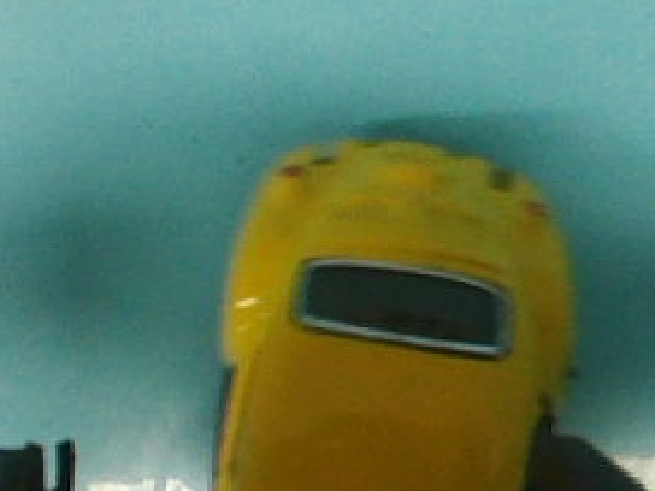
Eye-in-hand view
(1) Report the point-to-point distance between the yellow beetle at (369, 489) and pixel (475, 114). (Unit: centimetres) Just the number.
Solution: 7.5
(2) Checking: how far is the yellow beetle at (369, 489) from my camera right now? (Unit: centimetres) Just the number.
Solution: 12.6
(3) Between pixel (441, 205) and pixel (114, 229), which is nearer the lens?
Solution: pixel (441, 205)
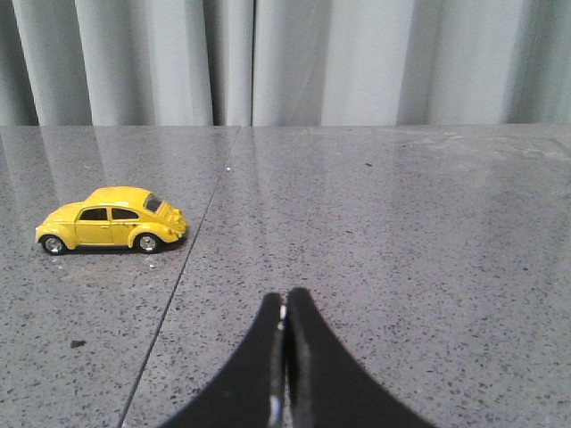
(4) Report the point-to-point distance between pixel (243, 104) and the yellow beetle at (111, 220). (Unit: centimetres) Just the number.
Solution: 39.3
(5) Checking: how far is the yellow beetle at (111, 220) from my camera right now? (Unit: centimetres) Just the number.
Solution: 31.9
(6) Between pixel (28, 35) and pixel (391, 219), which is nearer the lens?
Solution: pixel (391, 219)
